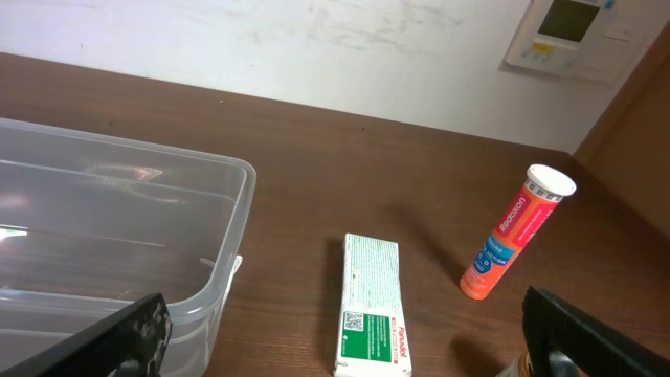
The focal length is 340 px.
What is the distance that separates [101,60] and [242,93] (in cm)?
22.6

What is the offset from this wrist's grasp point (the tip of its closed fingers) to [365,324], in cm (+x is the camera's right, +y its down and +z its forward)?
(2.4, 6.3, 14.7)

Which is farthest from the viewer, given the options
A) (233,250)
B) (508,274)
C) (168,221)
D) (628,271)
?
(628,271)

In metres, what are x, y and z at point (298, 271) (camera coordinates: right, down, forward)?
(-0.030, 0.076, 0.305)

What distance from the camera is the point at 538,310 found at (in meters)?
0.080

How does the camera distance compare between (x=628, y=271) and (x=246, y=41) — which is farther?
(x=246, y=41)

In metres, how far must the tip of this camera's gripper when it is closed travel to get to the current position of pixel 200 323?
0.102

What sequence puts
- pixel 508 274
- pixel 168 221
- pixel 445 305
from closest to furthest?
pixel 168 221
pixel 445 305
pixel 508 274

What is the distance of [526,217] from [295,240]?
20.2 centimetres

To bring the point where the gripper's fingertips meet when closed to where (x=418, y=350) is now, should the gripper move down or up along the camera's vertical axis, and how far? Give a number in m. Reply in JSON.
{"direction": "down", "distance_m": 0.094}

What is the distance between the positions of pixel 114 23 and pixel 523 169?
704 millimetres

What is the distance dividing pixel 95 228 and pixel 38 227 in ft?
0.145

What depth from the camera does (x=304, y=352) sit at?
0.807ft

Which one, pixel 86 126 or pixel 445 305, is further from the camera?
pixel 86 126

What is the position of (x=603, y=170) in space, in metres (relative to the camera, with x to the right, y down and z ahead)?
(0.510, -0.032, 0.631)

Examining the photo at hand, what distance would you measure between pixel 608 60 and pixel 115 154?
75.1 centimetres

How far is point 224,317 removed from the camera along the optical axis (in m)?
0.255

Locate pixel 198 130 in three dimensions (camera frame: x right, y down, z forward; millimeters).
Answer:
(-183, -78, 464)

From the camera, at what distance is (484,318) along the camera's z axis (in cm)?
30.7

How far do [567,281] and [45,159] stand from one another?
1.671ft

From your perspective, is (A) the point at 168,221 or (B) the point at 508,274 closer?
(A) the point at 168,221

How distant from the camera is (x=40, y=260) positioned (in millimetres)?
260

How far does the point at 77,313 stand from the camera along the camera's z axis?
0.155 metres

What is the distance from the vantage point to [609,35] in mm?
560

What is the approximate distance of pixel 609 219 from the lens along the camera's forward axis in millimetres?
511

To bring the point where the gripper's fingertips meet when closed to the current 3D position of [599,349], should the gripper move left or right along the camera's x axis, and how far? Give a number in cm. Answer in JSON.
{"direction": "right", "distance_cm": 5.1}

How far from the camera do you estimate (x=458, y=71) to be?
0.585 meters
